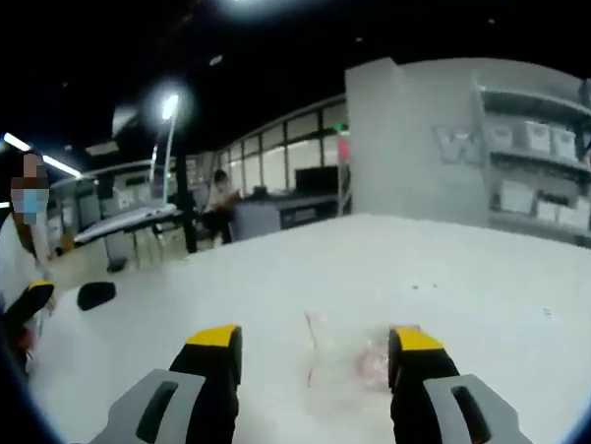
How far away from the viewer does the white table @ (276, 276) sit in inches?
~14 in

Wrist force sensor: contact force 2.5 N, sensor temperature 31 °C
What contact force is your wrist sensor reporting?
My wrist sensor is reporting a contact force of 2.5 N.

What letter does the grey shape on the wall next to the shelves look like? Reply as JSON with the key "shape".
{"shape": "W"}

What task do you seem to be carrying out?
I seem to be reaching for a pale, partly see-through item on the tabletop to pick it up.

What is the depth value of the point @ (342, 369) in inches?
~6 in

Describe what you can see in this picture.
Two black gripper fingers with yellow tips reach over a white tabletop with a pale, partly see-through item on it, in a room with shelves, desks and people in the background.

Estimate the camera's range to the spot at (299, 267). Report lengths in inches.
~16 in

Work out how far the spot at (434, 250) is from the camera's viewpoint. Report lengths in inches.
~17 in

